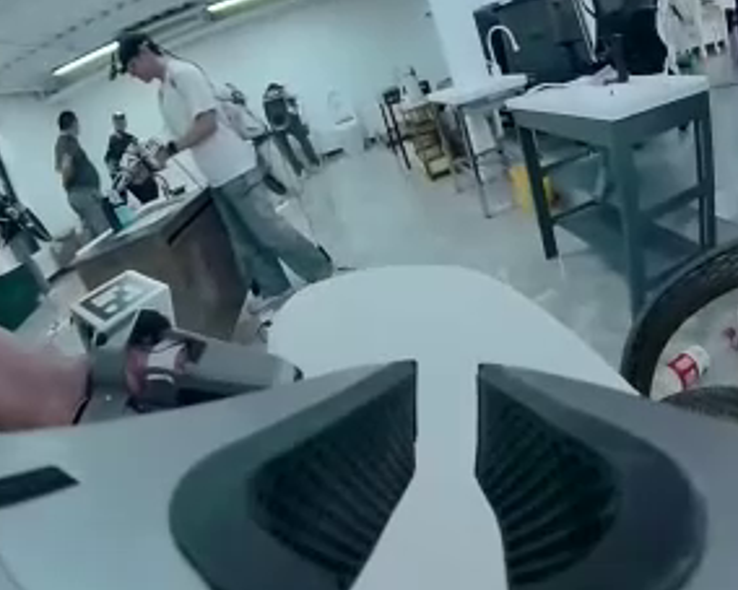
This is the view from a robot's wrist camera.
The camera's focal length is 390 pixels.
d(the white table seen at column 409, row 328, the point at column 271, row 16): 18.1 feet
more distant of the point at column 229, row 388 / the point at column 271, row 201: the point at column 271, row 201
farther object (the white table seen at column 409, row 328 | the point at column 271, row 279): the point at column 271, row 279
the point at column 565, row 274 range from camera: 5.3 feet
